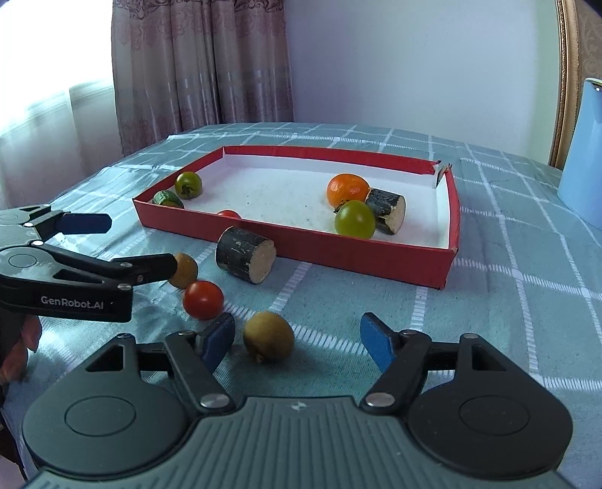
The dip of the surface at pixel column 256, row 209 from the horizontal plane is 1 deg.
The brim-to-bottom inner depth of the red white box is 0.03m.
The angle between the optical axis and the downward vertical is 55 deg.
